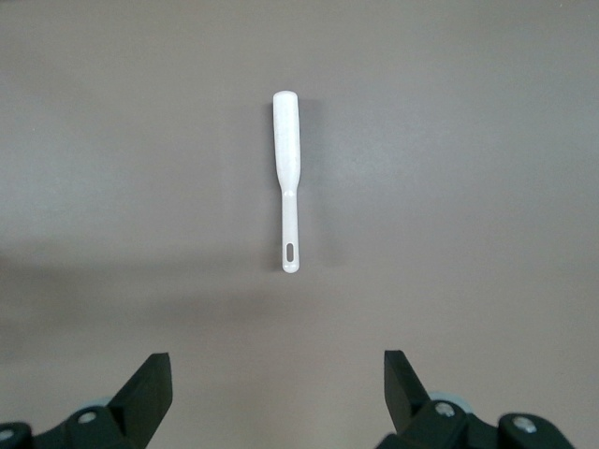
Question: How far away from the viewer does the point at column 273, row 287 sit in inches? Digits only.
Answer: 24.5

Question: Please compute the straight-line distance between the point at column 51, row 69 and the point at column 287, row 98. Answer in inches. Digits only.
Answer: 15.8

Question: Give the range difference of the point at column 45, row 427 relative to the point at column 287, row 98. Answer in inches. Digits only.
Answer: 3.8

